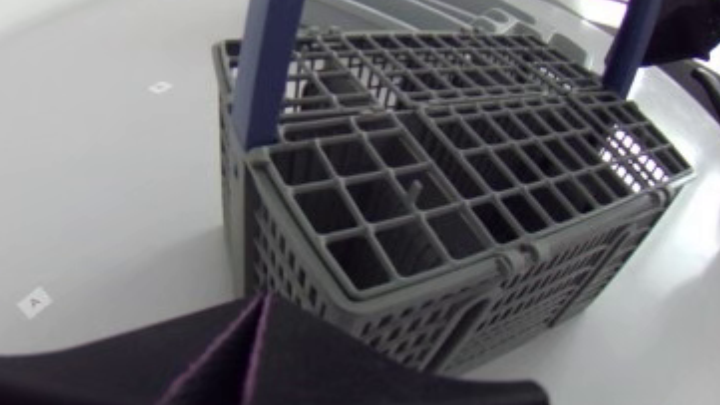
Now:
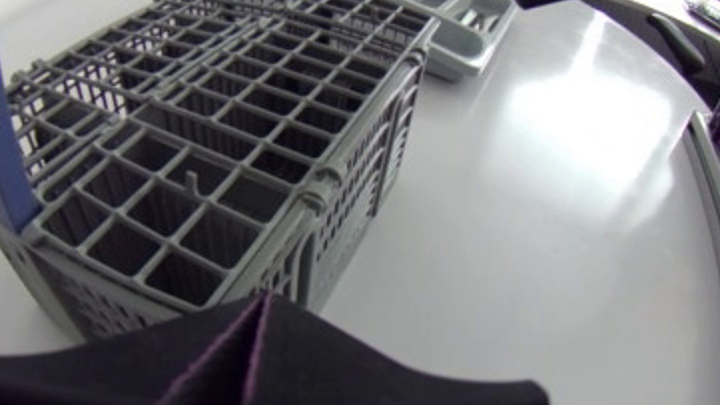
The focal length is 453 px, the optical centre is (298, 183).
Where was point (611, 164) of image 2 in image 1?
[680, 229]
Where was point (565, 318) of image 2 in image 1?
[651, 379]
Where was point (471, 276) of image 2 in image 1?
[578, 338]
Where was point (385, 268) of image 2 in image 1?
hidden
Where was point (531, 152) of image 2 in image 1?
hidden
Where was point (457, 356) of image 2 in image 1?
out of view
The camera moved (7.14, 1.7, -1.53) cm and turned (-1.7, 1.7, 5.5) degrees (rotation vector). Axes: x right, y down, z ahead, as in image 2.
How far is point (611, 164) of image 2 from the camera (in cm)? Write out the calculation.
Match in image 1: (680, 229)
Lens distortion: too large to triangulate
Depth by eye ≈ 34.5 cm
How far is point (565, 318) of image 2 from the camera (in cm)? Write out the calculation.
Match in image 1: (651, 379)
Lens distortion: too large to triangulate
Depth by eye ≈ 23.1 cm
